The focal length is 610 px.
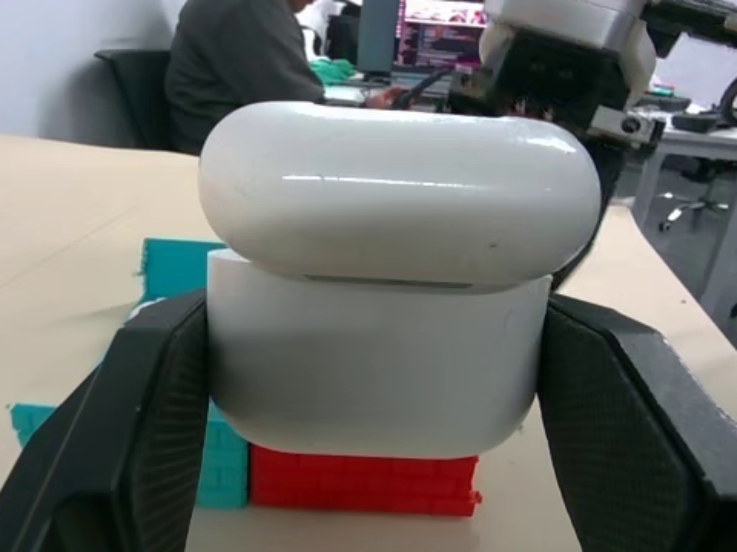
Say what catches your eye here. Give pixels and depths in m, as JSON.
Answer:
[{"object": "case", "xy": [380, 287], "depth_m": 0.083}]

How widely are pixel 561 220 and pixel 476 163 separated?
1.3 centimetres

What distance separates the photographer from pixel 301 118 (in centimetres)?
7.8

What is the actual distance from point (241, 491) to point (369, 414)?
133 millimetres

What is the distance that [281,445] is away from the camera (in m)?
0.090

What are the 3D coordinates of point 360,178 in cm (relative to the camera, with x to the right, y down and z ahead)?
(-0.1, -1.2, 7.5)

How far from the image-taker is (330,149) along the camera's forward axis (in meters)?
0.076

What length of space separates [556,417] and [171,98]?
3.423ft

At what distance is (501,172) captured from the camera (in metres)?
0.077

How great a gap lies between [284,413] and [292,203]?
3.2cm

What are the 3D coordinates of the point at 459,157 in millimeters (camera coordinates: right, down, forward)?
(11, -15, 77)

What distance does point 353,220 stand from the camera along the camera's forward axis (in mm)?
75

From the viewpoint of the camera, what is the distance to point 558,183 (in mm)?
78

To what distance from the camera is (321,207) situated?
2.91 inches

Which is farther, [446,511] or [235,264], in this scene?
[446,511]

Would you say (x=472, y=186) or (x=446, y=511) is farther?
(x=446, y=511)

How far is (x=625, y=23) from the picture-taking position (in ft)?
0.571

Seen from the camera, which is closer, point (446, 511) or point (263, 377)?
point (263, 377)
